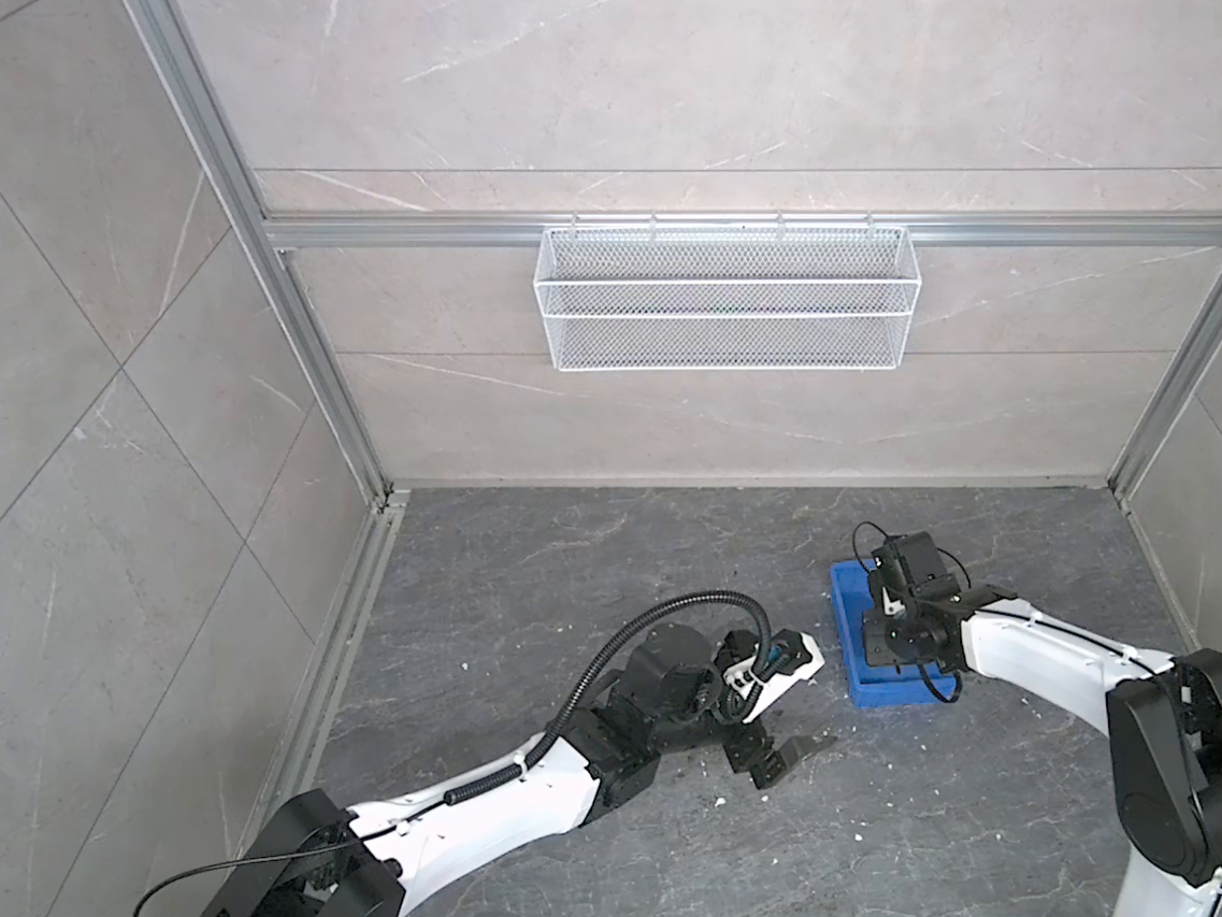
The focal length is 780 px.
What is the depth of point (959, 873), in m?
0.858
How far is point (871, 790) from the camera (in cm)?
92.0
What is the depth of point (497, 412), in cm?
116.0
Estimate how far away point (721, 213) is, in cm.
93.0
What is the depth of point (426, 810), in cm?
49.2
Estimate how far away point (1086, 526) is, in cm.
119.3
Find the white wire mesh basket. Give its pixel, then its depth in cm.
(779, 309), 90.1 cm
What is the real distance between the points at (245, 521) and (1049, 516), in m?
1.107
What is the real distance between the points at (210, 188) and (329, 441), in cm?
37.2
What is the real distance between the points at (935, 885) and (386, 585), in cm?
81.8
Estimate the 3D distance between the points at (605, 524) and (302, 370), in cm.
46.2
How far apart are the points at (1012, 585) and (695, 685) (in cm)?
64.2
